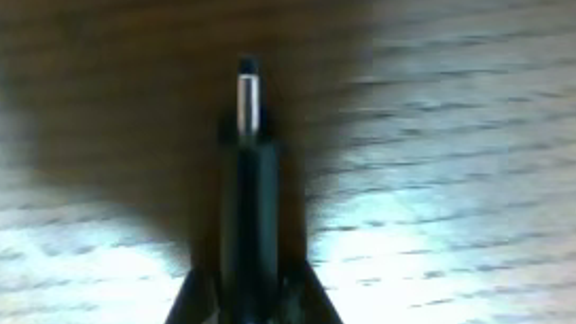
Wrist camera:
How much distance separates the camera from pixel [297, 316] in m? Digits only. 0.08
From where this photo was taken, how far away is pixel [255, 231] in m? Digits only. 0.09
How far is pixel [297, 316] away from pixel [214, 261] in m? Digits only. 0.02
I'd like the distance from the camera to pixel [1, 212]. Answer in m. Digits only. 0.09
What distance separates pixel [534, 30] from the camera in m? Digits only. 0.08
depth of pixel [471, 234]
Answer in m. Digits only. 0.10
